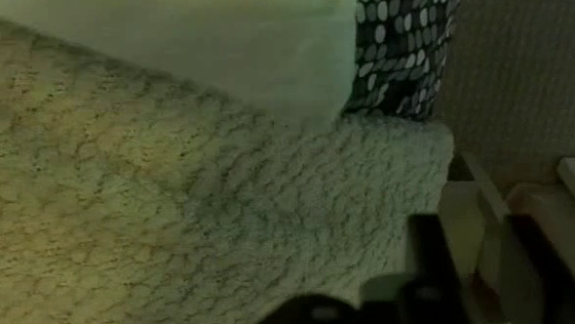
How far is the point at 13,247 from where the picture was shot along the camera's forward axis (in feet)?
1.222

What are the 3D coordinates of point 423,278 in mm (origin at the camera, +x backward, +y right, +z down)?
(-129, 25, 21)

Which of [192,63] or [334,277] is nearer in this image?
[192,63]

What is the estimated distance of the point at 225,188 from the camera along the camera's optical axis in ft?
1.329

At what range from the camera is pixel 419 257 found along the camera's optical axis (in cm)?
14.9

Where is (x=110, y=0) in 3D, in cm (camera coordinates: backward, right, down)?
(-33.2, -8.0, -7.3)

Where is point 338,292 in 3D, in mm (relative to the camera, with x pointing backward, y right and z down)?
(-483, 35, 88)

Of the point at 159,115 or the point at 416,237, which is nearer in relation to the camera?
the point at 416,237

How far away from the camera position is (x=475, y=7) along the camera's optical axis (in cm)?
111.7

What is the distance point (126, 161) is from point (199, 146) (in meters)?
0.039

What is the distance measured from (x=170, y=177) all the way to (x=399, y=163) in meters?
0.181

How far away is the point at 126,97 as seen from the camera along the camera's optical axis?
0.365 metres

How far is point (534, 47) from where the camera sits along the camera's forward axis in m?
1.164

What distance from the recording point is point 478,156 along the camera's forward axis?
1267mm

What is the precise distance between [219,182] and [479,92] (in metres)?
0.887

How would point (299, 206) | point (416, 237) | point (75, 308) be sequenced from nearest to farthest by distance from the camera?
point (416, 237) < point (75, 308) < point (299, 206)

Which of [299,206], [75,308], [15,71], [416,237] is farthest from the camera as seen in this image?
[299,206]

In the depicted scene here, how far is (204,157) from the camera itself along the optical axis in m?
0.392

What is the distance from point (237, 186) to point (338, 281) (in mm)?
114

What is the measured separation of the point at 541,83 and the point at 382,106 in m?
0.799

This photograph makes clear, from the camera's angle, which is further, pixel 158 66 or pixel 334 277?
pixel 334 277

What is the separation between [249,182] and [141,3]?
0.405ft

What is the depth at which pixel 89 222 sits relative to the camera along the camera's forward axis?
1.234 feet
